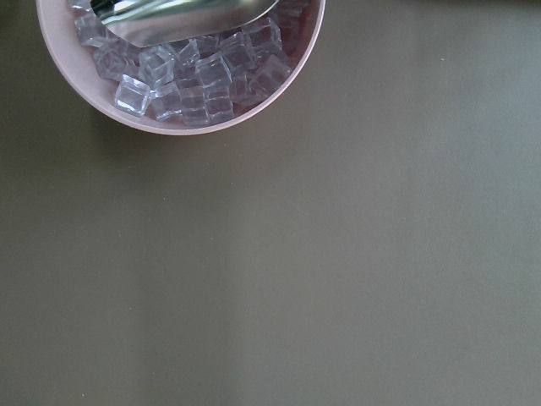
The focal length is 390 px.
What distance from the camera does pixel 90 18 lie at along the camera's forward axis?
29.4cm

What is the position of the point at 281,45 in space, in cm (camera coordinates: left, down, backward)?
(-0.7, -11.9, -29.7)

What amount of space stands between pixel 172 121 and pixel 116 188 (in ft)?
0.322

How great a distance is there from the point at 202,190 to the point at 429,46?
0.245 metres

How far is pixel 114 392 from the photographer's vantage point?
370 millimetres

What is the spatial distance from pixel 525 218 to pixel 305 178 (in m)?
0.203

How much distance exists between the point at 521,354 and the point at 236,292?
269 millimetres

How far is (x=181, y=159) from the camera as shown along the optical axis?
36.2 centimetres

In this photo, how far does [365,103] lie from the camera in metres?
0.356

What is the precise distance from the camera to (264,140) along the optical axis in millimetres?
360

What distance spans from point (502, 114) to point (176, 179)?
30.3cm

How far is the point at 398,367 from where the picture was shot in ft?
1.188

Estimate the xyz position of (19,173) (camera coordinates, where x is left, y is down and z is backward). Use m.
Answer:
(0.237, -0.026, -0.366)

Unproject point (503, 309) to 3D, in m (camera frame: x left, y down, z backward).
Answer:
(-0.213, 0.099, -0.358)

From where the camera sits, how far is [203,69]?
0.305 metres

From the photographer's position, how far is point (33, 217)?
0.367 m

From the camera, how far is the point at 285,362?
365mm

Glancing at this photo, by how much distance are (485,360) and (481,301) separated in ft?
0.182
